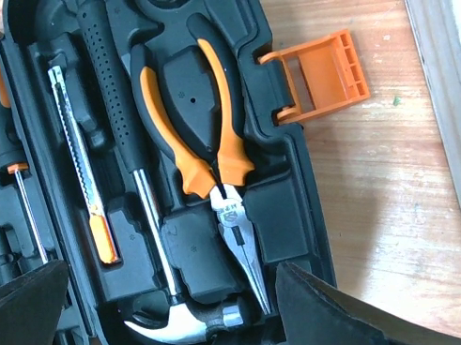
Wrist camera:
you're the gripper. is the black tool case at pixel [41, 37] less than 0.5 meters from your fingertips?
yes
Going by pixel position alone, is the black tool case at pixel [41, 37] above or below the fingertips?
above
